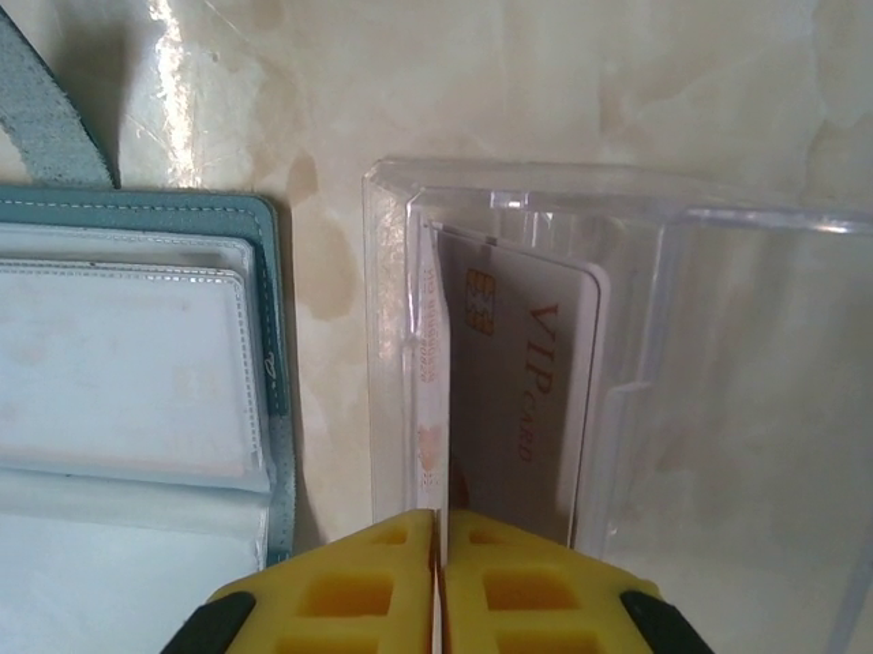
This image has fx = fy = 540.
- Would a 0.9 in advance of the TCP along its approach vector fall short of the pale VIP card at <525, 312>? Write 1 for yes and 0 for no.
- 0
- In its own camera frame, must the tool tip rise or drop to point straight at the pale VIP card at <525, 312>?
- up
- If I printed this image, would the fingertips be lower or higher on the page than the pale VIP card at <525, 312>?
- lower
